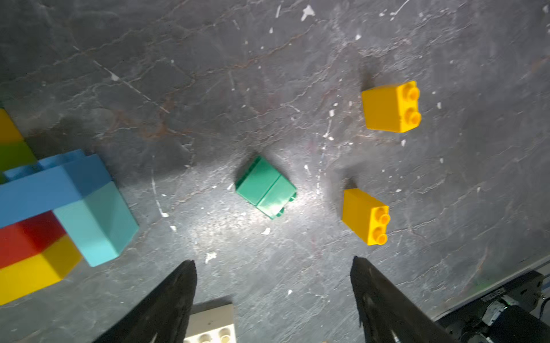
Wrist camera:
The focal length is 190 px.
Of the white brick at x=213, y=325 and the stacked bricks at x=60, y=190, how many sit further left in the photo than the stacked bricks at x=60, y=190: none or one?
None
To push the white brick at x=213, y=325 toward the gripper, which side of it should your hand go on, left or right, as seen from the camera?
Left
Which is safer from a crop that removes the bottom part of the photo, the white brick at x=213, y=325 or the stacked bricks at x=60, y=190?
The stacked bricks
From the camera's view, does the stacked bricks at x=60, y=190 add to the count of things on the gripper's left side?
Yes
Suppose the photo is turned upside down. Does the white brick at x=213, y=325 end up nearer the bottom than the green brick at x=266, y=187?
No
